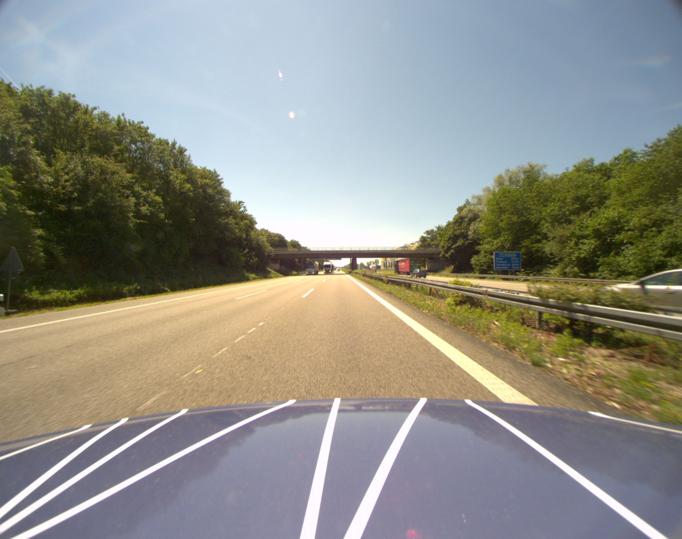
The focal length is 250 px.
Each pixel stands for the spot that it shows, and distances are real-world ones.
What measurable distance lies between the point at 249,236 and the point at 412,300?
47.0m

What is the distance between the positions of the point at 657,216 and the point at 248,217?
57.0 meters

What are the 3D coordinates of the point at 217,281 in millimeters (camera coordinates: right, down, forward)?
(-14909, 1469, 30299)

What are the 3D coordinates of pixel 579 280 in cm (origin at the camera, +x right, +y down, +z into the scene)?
(2240, 101, 2420)

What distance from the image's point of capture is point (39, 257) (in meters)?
13.4

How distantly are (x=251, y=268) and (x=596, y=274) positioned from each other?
49998 mm

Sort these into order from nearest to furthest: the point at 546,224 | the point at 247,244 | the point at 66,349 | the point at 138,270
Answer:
the point at 66,349
the point at 138,270
the point at 546,224
the point at 247,244

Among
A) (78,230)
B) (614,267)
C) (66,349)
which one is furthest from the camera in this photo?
(614,267)

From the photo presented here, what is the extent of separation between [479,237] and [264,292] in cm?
5457

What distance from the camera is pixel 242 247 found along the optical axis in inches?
1930

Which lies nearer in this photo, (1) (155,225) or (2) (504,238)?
(1) (155,225)

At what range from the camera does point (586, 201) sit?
32.9 meters

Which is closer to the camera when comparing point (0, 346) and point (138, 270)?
point (0, 346)

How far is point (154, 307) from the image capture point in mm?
12338

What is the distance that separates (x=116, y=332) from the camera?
7.26 metres

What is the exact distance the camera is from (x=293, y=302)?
1287 centimetres

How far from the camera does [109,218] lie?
2236 centimetres

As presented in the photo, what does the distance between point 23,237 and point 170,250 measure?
13.4 metres

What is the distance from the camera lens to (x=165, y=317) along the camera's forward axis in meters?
9.62

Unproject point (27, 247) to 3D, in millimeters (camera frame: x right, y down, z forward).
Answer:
(-16358, -1145, 13045)

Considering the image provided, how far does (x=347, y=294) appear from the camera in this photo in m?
15.8

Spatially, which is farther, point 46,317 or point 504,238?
point 504,238

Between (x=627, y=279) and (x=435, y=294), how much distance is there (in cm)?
2239
